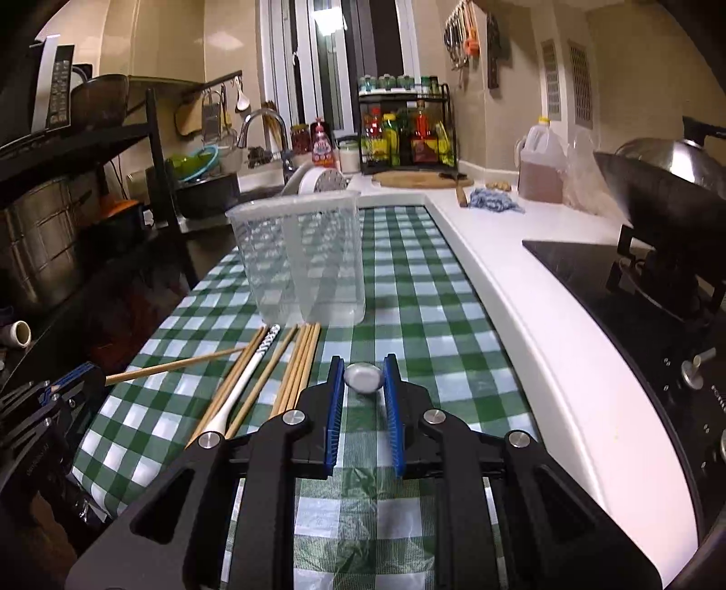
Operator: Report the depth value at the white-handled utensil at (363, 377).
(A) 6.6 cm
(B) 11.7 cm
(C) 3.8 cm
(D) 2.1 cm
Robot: (B)
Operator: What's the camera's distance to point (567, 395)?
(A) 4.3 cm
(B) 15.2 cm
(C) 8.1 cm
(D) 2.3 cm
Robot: (B)
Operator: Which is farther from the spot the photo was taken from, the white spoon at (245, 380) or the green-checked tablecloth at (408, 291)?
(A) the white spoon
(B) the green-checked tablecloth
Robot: (B)
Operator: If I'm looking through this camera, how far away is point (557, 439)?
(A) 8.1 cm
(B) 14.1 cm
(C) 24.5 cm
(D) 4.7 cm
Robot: (B)
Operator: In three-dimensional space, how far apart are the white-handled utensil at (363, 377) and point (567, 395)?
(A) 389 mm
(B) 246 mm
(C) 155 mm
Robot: (C)
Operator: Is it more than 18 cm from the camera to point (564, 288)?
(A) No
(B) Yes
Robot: (B)
